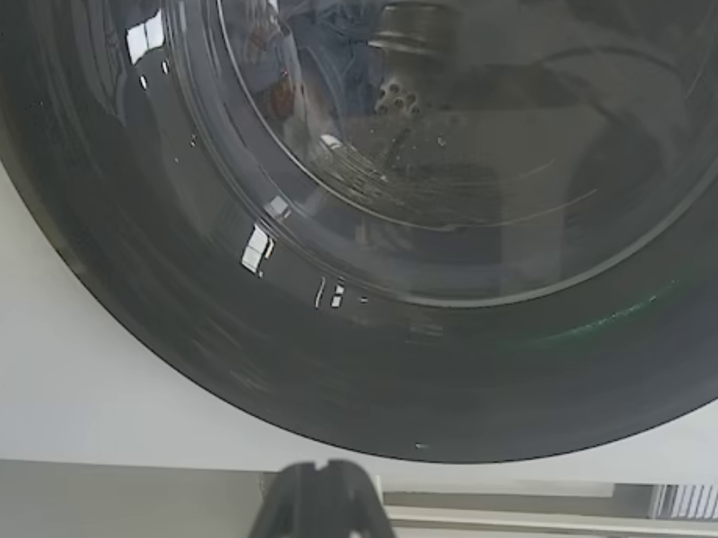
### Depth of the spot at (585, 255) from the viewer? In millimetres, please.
Roughly 446 millimetres.

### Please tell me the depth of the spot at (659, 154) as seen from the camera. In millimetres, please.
Roughly 422 millimetres.

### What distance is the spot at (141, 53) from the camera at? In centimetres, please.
Roughly 40.2 centimetres.

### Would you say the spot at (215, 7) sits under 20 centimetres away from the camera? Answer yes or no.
No.

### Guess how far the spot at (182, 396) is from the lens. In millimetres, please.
Roughly 517 millimetres.

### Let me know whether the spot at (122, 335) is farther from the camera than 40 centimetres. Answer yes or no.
Yes.

